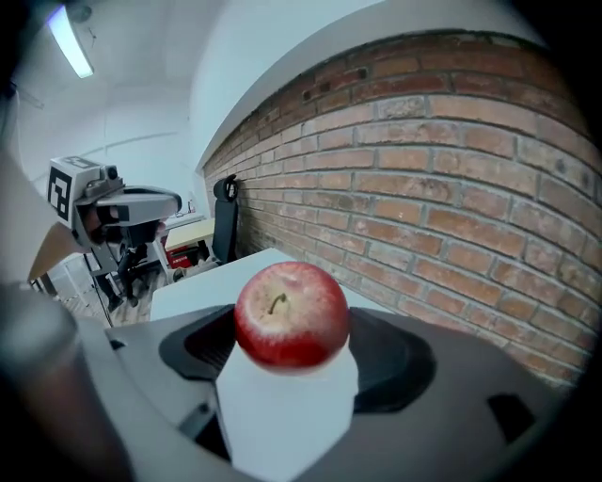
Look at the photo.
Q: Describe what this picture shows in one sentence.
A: A gripper holds a red apple over a white surface beside a brick wall, with another device bearing a black-and-white marker at the left.
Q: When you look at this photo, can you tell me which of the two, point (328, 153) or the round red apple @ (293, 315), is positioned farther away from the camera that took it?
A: point (328, 153)
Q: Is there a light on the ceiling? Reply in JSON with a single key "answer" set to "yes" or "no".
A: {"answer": "yes"}
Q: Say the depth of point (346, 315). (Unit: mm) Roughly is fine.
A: 74 millimetres
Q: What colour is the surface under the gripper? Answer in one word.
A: White
